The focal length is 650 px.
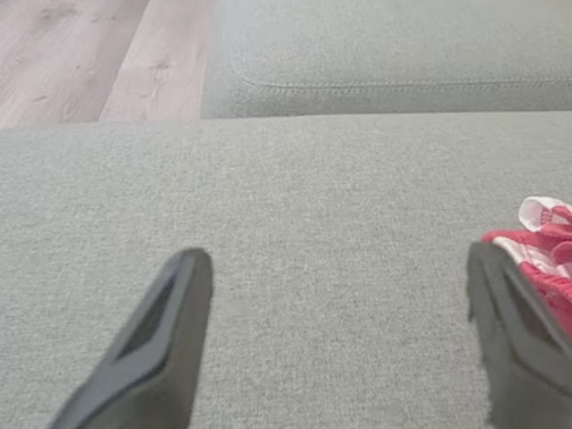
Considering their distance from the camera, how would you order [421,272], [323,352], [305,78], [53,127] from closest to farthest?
[323,352] → [421,272] → [53,127] → [305,78]

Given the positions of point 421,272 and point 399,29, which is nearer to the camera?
point 421,272

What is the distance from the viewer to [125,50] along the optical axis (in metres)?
1.730

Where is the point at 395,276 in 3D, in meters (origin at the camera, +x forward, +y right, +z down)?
(0.327, 0.056, 0.031)

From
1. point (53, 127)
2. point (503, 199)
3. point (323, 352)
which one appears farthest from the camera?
point (53, 127)

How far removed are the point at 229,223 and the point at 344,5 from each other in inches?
20.06

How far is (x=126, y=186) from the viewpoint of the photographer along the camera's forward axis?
423 mm

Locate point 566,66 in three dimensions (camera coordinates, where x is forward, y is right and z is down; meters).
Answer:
(0.691, 0.310, -0.164)

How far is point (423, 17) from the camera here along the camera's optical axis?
0.755 m

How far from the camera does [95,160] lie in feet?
1.510

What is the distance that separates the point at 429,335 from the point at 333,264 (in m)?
0.068

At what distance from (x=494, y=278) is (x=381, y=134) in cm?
39.7

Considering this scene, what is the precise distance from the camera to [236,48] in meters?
0.748

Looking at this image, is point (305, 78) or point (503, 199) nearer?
point (503, 199)

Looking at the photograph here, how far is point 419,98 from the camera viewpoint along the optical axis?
67.2cm

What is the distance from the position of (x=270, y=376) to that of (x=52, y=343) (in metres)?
0.103

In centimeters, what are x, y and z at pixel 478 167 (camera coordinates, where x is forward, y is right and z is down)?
(42.2, 12.8, -3.1)

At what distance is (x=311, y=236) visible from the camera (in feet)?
1.183

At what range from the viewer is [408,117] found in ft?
1.718

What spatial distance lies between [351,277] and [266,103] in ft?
1.236

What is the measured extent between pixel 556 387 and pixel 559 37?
747mm

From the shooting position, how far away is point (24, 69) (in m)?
1.634
